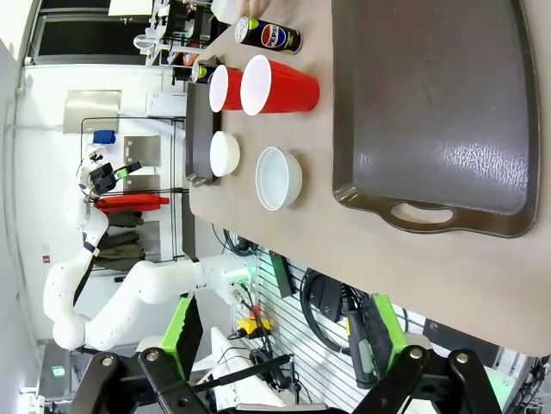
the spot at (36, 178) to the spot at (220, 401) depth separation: 1457 mm
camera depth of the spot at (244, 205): 756 mm
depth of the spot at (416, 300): 363 mm
